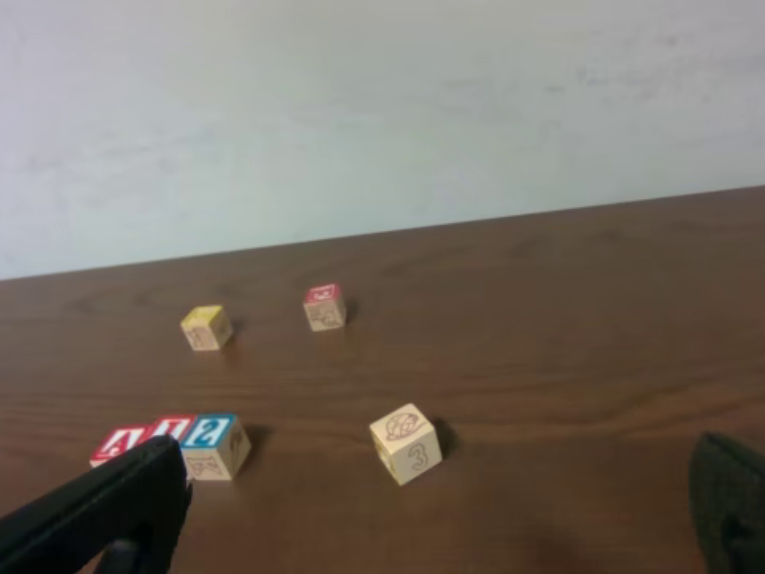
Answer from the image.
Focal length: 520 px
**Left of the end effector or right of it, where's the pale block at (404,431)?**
left

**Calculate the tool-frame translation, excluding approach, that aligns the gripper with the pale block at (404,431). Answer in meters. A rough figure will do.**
left: 0.02 m / down: 0.13 m

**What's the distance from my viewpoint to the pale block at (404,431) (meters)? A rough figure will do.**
0.30 m

